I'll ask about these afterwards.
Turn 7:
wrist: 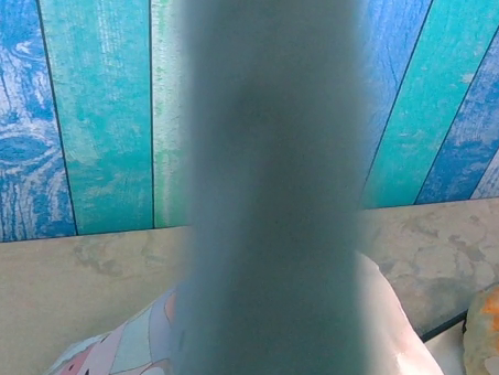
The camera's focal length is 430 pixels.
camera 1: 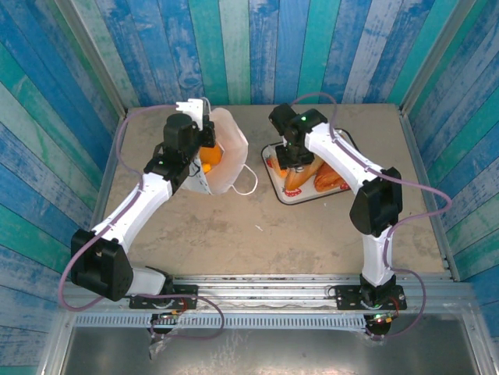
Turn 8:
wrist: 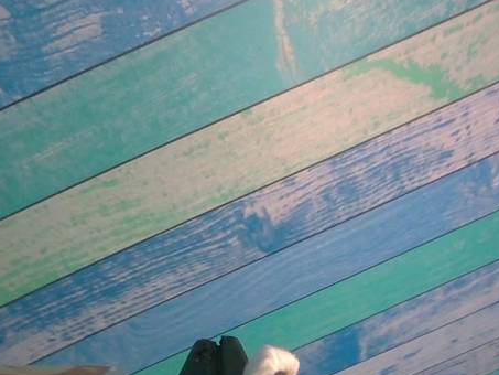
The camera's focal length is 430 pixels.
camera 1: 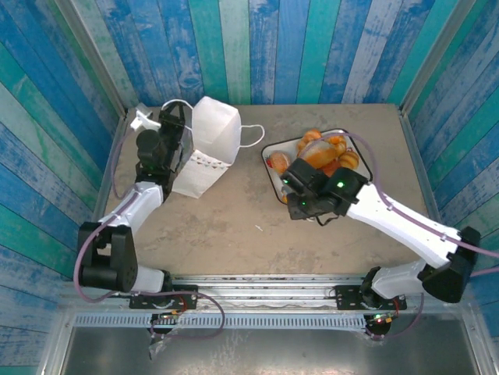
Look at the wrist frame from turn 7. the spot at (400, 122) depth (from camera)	549 millimeters.
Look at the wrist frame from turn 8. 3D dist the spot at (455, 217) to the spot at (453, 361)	320 millimeters.
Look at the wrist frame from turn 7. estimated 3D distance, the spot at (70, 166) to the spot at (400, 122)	394 millimeters.
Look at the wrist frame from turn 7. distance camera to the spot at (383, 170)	592 millimeters.
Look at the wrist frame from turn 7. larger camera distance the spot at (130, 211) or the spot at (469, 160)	The spot at (469, 160).
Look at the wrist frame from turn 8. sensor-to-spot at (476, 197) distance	596 millimeters.
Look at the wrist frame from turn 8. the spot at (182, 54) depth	397 millimeters.
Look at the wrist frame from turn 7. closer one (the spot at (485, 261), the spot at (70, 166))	The spot at (70, 166).
